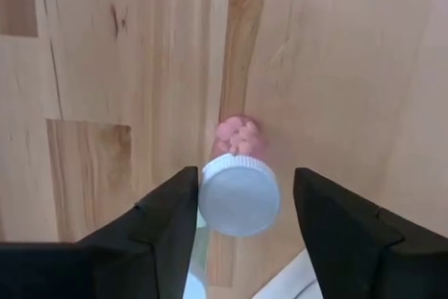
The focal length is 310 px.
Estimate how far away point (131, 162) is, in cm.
16.3
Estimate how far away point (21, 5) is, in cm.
14.0
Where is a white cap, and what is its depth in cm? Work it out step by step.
Position in the image: (238, 203)
Edge pixels: (239, 155), (239, 236)
Size in pixels = 236 - 155 = 81 px
True size ~ 2.7 cm
Depth = focal length * true size / size in pixels = 310 * 2.7 / 81 = 10.3 cm
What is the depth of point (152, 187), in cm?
16.8
